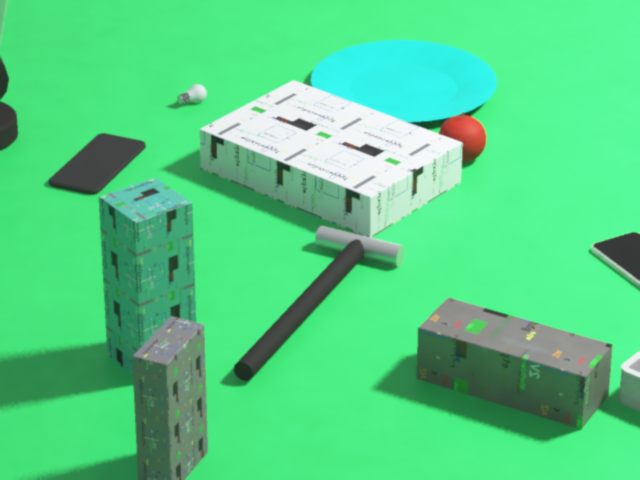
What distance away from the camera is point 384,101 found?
3.121 metres

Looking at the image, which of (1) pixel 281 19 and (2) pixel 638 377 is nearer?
(2) pixel 638 377

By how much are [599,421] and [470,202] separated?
50.4 centimetres

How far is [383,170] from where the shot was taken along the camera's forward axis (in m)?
2.829

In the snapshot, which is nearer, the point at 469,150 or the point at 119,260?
the point at 119,260

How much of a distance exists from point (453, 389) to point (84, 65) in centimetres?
96.7

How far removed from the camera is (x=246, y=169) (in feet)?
9.510

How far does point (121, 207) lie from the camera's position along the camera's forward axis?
2443mm

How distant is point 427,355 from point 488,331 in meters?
0.074

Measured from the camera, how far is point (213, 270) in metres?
2.733

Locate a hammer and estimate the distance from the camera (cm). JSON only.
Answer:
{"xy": [318, 291], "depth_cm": 264.7}

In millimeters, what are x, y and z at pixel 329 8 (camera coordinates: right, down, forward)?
(14, -351, 3402)

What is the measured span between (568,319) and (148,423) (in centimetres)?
58.3

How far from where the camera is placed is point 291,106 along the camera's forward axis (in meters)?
2.984

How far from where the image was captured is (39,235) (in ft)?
9.207

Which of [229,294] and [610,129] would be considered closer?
[229,294]

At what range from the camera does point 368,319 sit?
8.649 feet

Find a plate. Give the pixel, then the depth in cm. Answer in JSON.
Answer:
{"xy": [407, 79], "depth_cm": 318.1}

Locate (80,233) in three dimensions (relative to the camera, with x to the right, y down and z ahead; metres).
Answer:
(-0.300, -0.008, 2.811)
